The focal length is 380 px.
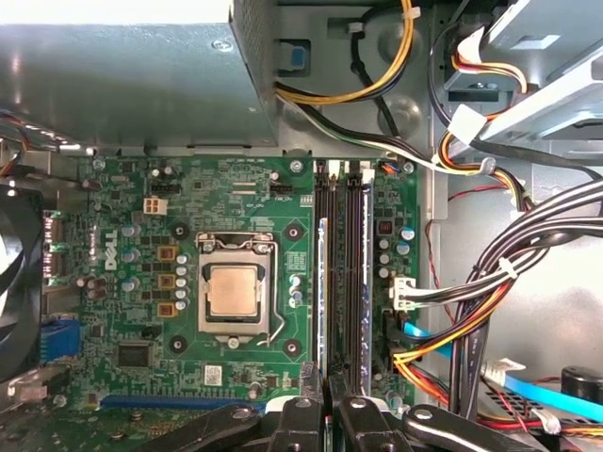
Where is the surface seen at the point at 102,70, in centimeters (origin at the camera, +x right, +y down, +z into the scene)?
(-7.4, -6.0, 13.9)

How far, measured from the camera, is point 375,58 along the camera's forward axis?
0.258m

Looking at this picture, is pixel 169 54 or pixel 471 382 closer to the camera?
pixel 169 54

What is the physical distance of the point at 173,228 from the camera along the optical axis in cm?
24.8

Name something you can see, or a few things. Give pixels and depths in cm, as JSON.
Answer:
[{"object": "CPU socket", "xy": [234, 291], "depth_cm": 24.1}]

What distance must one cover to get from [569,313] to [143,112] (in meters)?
0.304

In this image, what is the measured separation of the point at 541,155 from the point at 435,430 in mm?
146

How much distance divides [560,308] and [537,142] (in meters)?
0.137

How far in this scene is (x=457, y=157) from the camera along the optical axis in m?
0.218

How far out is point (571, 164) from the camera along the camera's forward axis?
174 mm

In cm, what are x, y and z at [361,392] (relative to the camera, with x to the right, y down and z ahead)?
(3.7, 9.7, 22.3)

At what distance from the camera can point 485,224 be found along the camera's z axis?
0.259 meters

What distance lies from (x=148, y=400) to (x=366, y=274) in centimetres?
16.2

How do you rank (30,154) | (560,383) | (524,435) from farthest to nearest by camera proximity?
1. (560,383)
2. (30,154)
3. (524,435)

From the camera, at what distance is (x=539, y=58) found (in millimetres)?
203

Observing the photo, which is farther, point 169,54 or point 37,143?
point 37,143

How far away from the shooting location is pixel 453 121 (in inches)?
7.05

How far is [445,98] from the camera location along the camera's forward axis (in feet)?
0.821
